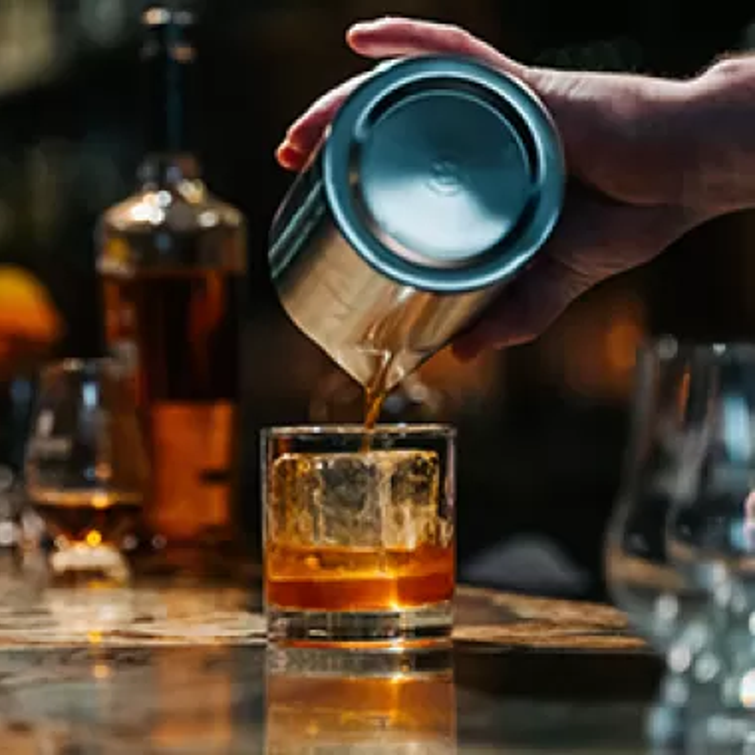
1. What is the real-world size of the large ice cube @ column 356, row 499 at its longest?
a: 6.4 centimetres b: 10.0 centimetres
a
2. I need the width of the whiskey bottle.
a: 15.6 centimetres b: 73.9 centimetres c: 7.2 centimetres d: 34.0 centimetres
c
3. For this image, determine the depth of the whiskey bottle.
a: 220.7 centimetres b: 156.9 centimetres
b
